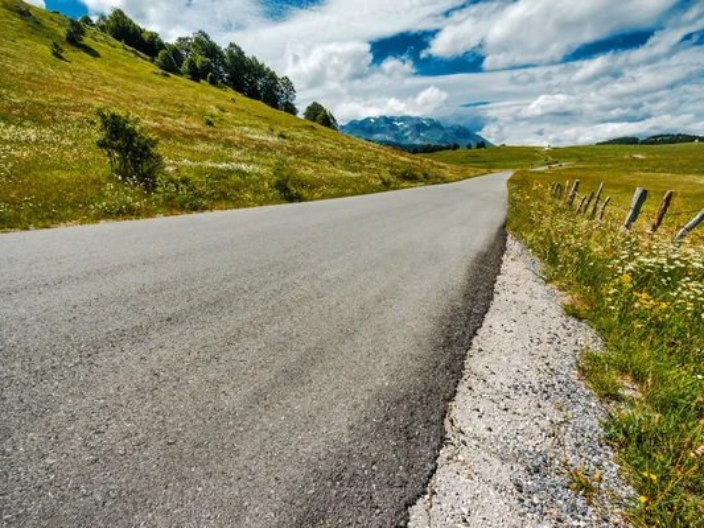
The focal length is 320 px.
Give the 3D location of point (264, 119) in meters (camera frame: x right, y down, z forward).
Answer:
(-15.27, -25.34, 56.43)

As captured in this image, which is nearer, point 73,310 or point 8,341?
point 8,341

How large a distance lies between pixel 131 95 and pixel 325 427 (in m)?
54.6

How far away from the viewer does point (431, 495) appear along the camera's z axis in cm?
237

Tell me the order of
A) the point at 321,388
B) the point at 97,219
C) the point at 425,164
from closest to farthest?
1. the point at 321,388
2. the point at 97,219
3. the point at 425,164

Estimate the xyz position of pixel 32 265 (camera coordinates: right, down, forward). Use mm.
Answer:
(-5346, 31, 5351)

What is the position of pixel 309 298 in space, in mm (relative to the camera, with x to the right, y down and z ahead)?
(-684, 564, 5216)

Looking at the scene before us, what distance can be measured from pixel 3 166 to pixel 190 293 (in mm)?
14110

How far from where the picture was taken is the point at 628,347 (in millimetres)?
4241

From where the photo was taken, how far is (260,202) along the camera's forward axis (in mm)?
15696

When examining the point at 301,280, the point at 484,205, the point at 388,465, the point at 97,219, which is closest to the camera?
the point at 388,465

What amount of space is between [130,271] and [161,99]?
52478 millimetres

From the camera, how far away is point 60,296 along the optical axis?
14.6 feet

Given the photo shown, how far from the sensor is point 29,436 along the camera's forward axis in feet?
7.88

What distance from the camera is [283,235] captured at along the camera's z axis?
8926mm

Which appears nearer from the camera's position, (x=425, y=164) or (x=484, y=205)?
(x=484, y=205)

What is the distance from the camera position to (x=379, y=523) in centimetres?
215

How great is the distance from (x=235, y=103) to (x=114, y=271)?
7159 cm

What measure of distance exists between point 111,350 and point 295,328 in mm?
2037

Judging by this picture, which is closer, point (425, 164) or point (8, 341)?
point (8, 341)

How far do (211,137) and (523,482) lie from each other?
35591mm

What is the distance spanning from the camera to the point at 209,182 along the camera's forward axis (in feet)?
52.9

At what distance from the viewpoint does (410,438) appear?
111 inches
